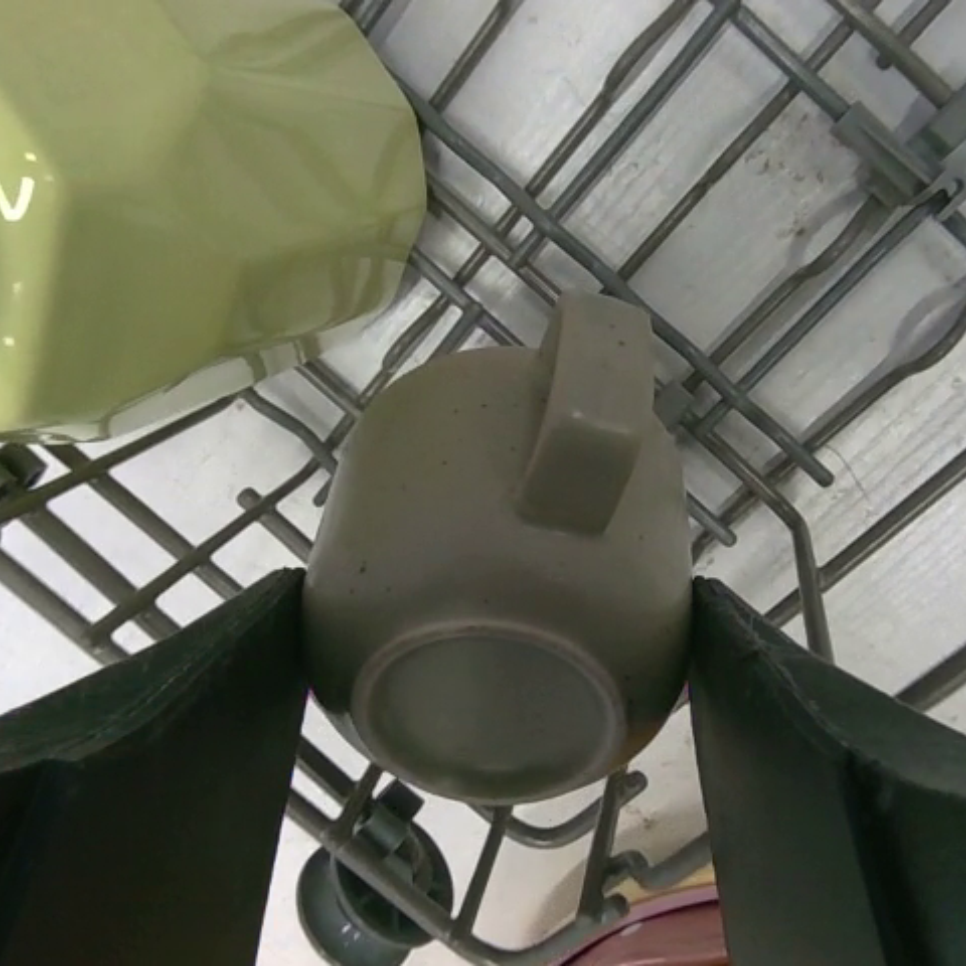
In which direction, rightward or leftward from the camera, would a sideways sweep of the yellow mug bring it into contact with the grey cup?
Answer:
Rightward
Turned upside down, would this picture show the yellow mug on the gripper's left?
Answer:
No
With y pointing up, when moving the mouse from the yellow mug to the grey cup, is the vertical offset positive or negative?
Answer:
Negative
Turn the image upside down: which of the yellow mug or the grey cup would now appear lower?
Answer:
The yellow mug
